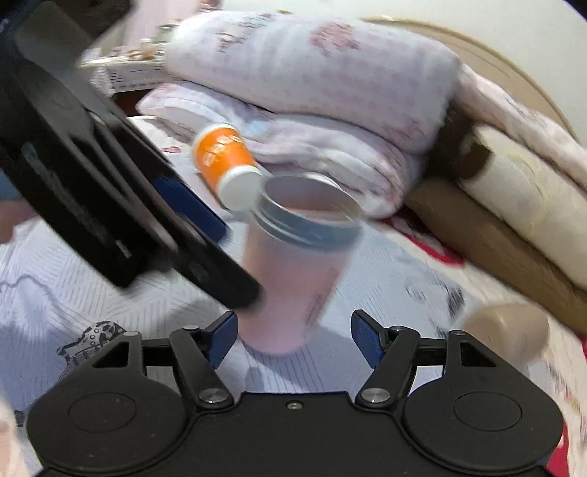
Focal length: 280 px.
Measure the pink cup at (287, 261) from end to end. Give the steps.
Actual span ≈ 11.9 cm
Edge pixels: (248, 345), (325, 182)
Span in pixels = √((325 − 248)² + (345 − 182)²) = 180 px
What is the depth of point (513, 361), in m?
0.170
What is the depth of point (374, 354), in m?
0.102
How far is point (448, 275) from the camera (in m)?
0.390
